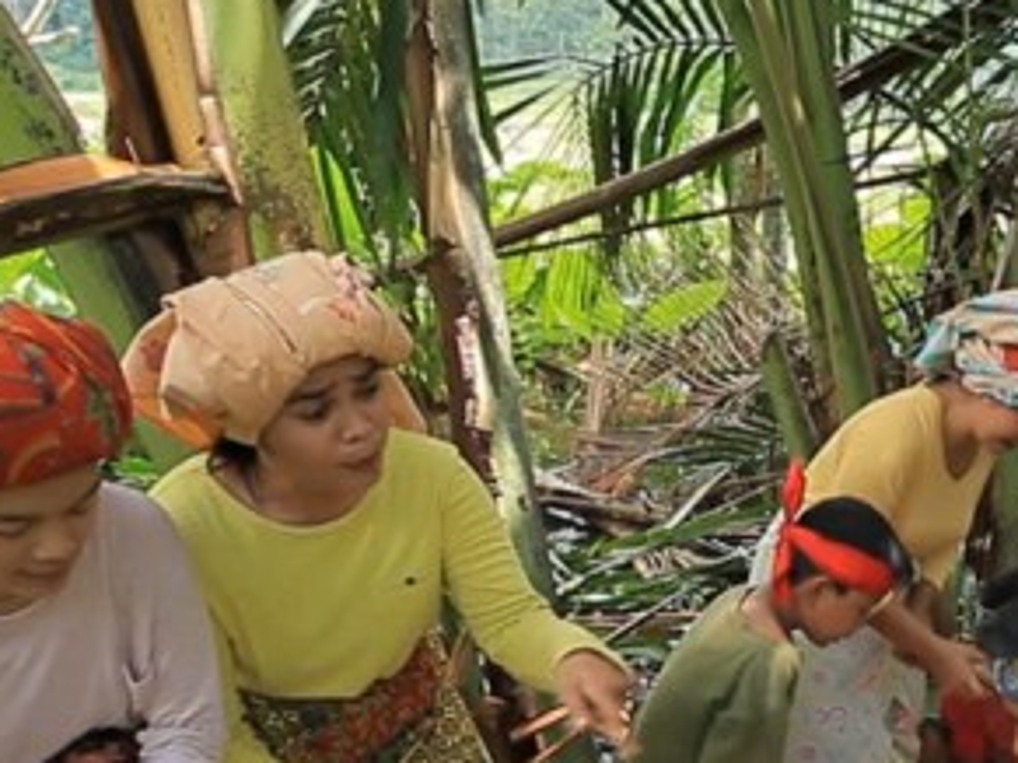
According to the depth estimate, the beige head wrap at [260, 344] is 2.07 meters from the camera.
